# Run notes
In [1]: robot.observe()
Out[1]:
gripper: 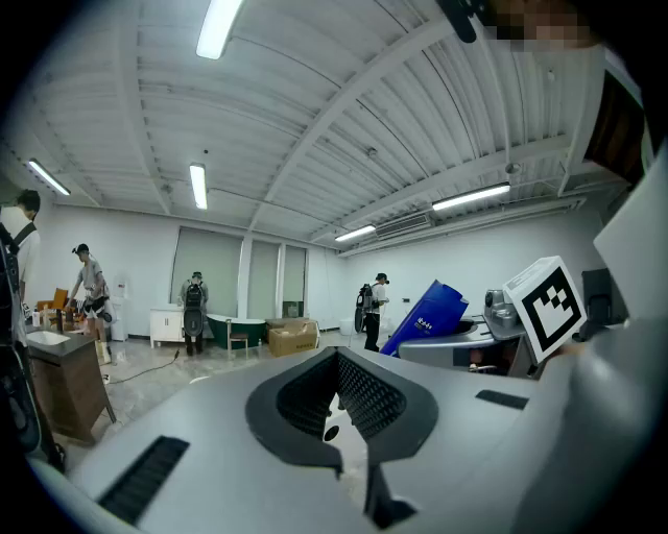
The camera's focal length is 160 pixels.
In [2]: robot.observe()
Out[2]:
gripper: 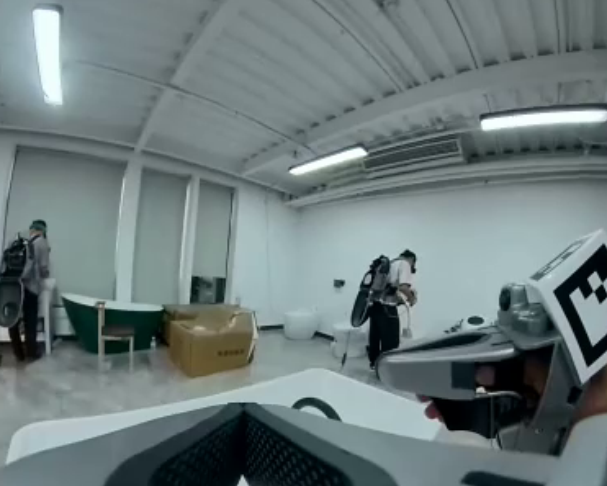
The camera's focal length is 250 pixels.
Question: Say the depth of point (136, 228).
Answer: 3.08 m.

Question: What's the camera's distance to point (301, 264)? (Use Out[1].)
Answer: 4.70 m.

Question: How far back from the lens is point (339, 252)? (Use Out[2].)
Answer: 4.60 m.

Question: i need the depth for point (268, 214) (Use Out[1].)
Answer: 3.33 m.

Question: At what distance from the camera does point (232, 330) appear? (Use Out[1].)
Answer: 2.66 m.

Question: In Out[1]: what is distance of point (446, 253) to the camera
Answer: 3.23 m.

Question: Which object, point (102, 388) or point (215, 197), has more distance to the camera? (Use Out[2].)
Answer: Point (215, 197).

